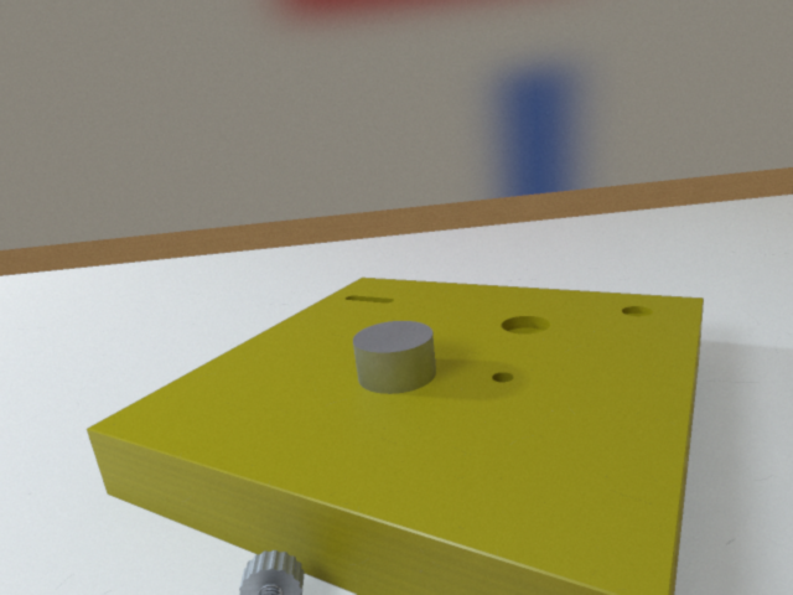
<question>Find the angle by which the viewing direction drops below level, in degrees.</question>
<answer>18°</answer>
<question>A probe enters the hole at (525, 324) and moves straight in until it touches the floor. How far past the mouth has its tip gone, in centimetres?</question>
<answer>0.7 cm</answer>
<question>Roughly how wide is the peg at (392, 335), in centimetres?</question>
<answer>3.5 cm</answer>
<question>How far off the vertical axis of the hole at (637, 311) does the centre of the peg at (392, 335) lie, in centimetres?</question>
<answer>13.4 cm</answer>
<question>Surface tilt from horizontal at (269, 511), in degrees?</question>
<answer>90°</answer>
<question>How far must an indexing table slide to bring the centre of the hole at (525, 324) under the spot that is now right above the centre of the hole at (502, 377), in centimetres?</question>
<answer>6.0 cm</answer>
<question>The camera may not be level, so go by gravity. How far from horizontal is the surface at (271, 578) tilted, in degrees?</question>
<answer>88°</answer>
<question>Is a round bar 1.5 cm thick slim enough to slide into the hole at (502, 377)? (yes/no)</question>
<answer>no</answer>
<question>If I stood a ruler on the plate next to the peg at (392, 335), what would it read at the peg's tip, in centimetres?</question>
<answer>1.9 cm</answer>
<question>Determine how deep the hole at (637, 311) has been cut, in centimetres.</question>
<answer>0.4 cm</answer>
